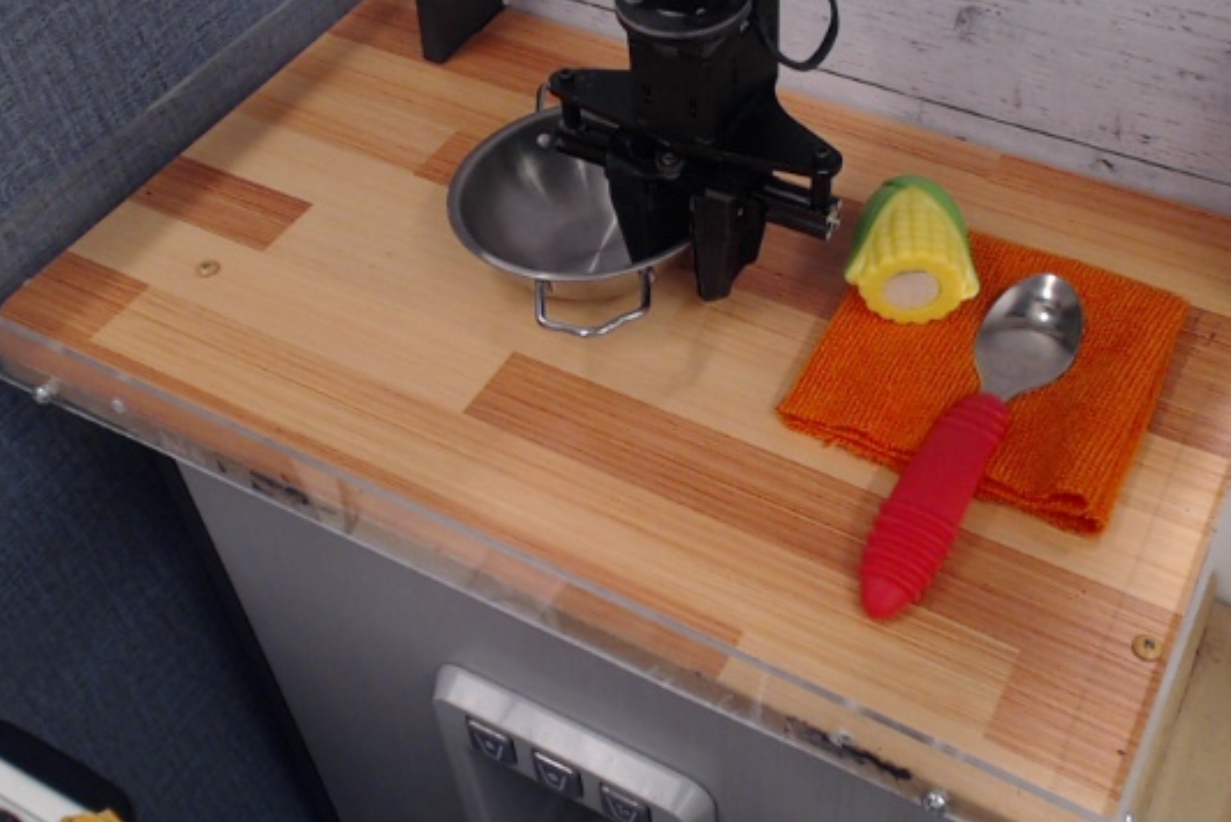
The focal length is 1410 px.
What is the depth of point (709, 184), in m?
0.449
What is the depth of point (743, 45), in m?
0.428
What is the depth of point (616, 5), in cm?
40.6
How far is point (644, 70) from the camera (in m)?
0.422
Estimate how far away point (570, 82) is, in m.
0.457
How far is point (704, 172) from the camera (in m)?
0.450
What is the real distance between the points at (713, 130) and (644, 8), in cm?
4.5
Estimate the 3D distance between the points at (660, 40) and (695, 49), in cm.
1.2
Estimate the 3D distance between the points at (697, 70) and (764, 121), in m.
0.036
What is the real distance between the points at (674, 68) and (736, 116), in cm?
3.4
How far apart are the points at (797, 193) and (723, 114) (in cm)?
3.4
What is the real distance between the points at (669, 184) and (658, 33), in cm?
7.1
